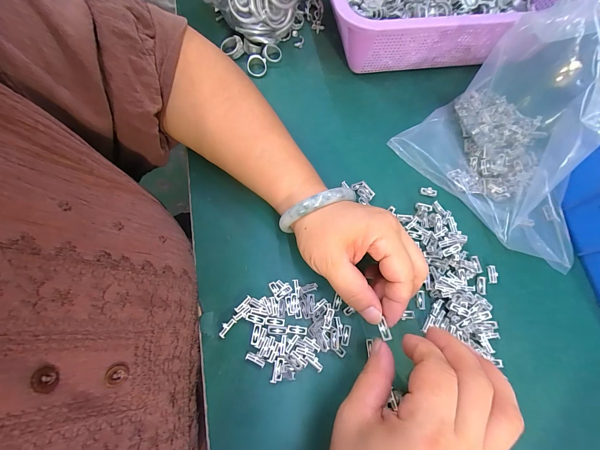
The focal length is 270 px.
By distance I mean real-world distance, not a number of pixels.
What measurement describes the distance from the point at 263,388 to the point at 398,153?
0.867 ft

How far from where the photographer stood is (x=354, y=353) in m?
0.231

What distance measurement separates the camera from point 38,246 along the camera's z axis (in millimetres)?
150

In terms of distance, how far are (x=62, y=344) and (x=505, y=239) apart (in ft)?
1.139

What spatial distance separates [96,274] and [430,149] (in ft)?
1.047

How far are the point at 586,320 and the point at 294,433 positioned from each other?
0.282 meters

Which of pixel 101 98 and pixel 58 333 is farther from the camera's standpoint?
pixel 101 98

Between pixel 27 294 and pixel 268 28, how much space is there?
13.21 inches

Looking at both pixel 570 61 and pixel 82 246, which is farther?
pixel 570 61

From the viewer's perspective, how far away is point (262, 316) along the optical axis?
0.768 ft

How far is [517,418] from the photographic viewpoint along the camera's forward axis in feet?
0.485

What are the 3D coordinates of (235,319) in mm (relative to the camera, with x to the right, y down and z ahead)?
(-54, 80, 233)

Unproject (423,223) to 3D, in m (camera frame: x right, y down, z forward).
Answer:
(0.123, -0.002, 0.274)

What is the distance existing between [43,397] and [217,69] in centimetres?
24.8

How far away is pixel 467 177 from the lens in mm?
295

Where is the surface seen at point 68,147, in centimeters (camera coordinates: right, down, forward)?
(-14.4, -4.8, 17.1)

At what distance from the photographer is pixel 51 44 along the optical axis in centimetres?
16.6

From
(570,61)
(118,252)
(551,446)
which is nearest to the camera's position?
(118,252)

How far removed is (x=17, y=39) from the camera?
15.2 cm

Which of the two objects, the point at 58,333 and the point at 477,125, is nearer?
the point at 58,333

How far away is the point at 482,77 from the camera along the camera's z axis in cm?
30.7

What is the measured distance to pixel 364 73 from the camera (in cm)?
33.9

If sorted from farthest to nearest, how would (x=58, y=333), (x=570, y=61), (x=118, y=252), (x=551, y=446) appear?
(x=570, y=61)
(x=551, y=446)
(x=118, y=252)
(x=58, y=333)
